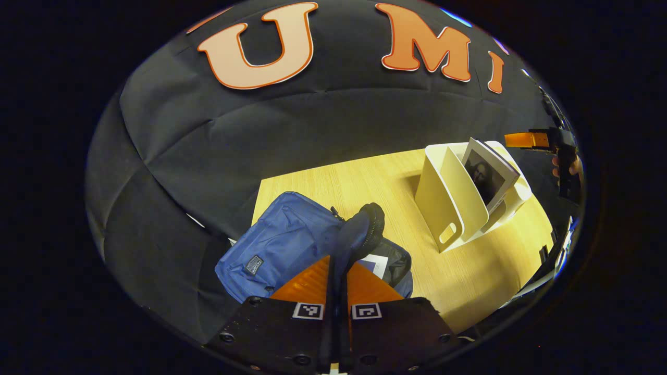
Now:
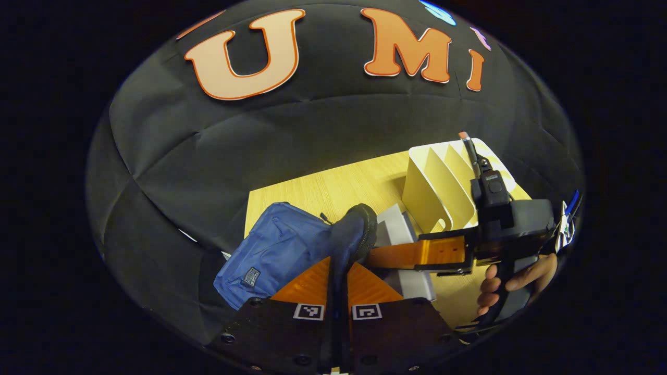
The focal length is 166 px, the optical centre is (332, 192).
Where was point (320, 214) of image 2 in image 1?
[330, 208]
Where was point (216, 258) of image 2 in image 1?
[222, 244]
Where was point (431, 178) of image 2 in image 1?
[446, 179]
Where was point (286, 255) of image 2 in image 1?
[292, 246]
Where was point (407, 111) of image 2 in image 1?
[426, 107]
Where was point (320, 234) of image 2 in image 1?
[329, 228]
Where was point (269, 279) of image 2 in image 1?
[271, 269]
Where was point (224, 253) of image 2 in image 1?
[230, 239]
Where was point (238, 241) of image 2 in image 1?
[245, 228]
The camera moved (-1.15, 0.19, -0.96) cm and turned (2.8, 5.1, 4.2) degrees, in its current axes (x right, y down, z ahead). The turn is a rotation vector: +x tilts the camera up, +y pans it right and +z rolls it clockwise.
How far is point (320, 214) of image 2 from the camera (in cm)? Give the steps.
In image 1: (330, 208)
Lens distortion: small
Without the rotation = (330, 208) rotated by (-2.8, -5.1, -4.2) degrees = (317, 217)
Parallax in x = 317 - 320 = -3 px, too small to triangulate
Depth: about 52.4 cm
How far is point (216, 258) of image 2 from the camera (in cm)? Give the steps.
In image 1: (222, 244)
Lens distortion: too large to triangulate
Depth: about 55.6 cm
